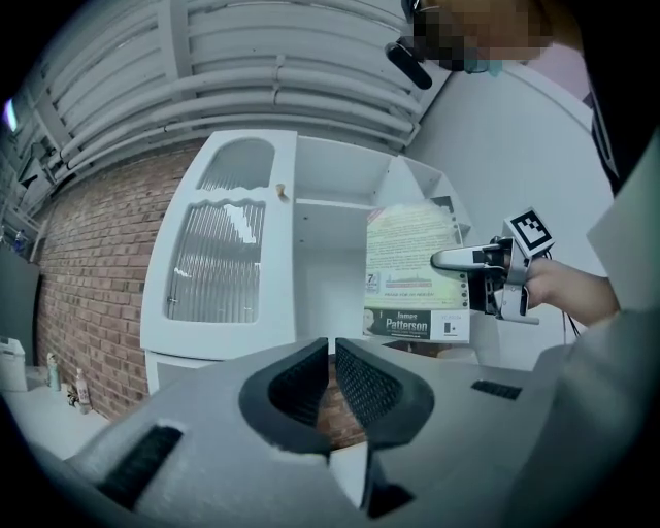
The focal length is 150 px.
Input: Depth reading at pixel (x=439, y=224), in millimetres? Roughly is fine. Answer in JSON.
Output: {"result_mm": 235}
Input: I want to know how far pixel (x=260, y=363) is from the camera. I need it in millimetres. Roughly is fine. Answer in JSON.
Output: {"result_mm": 67}
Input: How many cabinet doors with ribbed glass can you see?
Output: There is one cabinet door with ribbed glass.
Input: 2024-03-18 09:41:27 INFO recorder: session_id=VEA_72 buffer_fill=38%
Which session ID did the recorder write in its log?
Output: VEA_72
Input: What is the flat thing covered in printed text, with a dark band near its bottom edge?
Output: A book
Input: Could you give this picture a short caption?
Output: A hand-held gripper holds up a book in front of an open white cabinet beside a brick wall.
